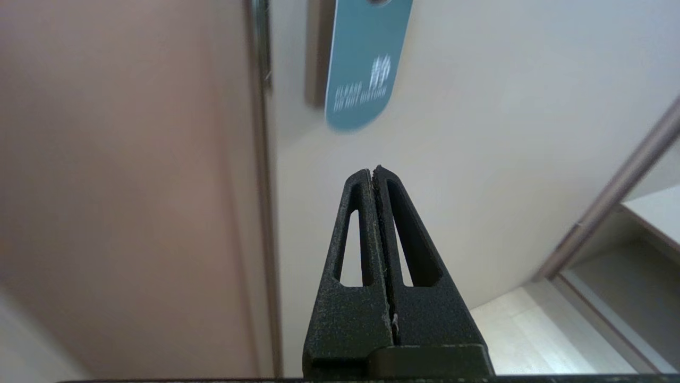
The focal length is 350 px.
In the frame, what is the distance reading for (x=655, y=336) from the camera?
1.063 metres

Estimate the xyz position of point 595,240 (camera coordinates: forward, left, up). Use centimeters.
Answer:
(110.0, -81.7, -13.8)

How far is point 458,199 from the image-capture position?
65.5 centimetres

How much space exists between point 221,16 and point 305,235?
0.316 m

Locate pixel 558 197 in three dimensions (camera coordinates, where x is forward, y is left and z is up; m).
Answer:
(0.839, -0.531, 0.000)

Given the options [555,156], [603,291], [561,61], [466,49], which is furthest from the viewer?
[603,291]

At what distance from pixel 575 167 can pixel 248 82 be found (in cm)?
74.7

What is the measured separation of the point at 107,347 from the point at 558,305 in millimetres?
1292

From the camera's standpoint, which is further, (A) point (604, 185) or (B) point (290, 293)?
(A) point (604, 185)

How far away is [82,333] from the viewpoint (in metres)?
0.550

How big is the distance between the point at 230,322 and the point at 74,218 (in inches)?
13.96

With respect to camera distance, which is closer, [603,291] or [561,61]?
[561,61]

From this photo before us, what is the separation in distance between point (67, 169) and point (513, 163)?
68.7cm

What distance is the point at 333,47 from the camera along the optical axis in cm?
27.4

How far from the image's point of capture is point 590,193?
0.912 metres

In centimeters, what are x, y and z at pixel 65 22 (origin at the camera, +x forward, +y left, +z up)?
(29.8, 24.1, 15.2)

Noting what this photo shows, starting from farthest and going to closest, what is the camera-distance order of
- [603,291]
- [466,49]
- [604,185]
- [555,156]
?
[603,291] → [604,185] → [555,156] → [466,49]

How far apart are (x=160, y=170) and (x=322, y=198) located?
0.212m

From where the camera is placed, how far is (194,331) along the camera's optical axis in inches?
25.62

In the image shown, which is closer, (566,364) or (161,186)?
(161,186)

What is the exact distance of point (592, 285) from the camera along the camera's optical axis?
116.5 cm

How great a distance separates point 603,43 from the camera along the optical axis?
1.758 ft

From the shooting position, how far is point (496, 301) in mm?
1160
